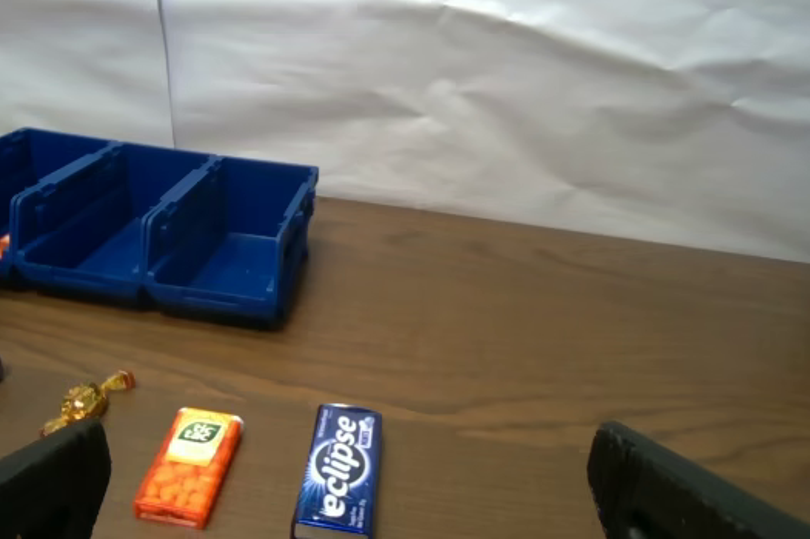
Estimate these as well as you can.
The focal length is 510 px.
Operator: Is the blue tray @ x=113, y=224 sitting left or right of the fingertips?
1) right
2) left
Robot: 2
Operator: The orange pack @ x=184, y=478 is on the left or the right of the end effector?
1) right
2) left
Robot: 2
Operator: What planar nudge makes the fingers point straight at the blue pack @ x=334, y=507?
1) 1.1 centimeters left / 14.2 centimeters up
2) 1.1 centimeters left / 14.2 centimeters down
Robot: 2
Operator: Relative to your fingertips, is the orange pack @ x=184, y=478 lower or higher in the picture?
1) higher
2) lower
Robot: 2
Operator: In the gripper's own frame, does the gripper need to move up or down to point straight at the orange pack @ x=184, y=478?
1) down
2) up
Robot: 1
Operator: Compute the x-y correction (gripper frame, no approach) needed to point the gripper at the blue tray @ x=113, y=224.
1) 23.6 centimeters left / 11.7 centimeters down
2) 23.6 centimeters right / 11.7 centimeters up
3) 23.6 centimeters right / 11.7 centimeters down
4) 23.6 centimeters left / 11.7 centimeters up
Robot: 1
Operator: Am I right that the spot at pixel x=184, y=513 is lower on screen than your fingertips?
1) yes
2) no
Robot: 1
